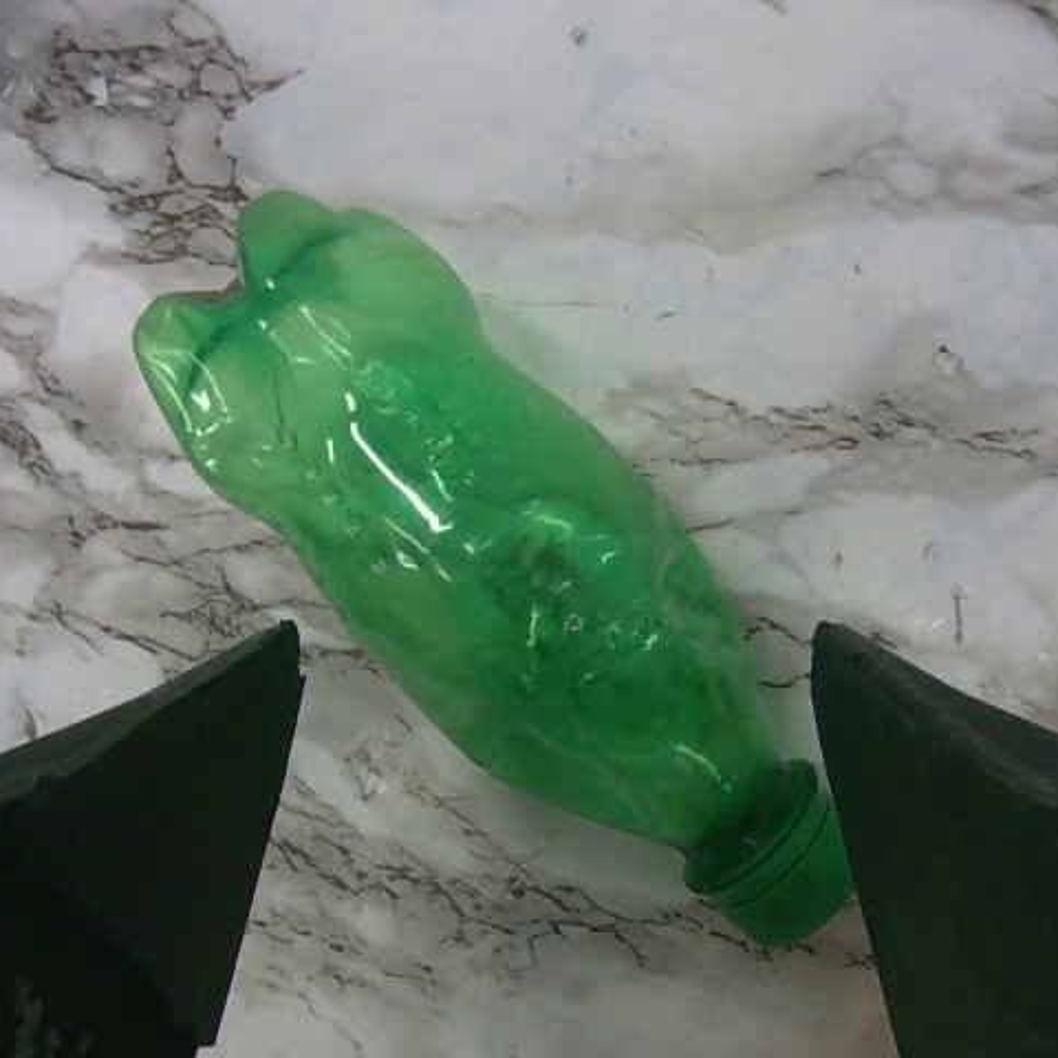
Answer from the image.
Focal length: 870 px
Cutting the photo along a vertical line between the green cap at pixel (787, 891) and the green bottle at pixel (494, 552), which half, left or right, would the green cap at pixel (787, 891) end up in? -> right
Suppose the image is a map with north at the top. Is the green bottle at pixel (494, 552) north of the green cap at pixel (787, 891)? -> yes
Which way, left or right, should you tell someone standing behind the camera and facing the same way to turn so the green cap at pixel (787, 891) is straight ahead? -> right
